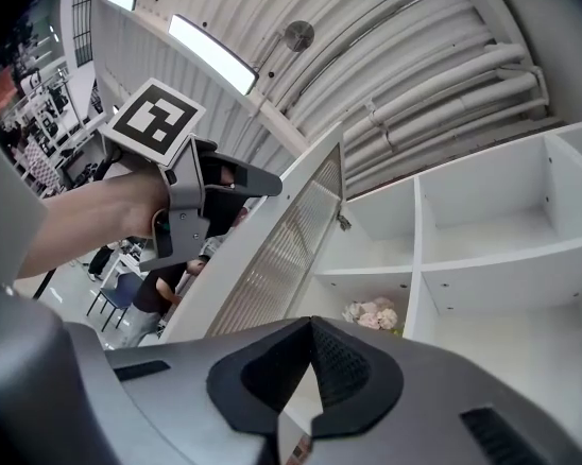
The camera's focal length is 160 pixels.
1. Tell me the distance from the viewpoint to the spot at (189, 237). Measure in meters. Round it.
Close to 0.14 meters.
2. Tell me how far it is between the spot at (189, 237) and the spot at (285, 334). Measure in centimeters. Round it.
My estimate is 12 centimeters.
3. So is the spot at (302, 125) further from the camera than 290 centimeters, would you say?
No.
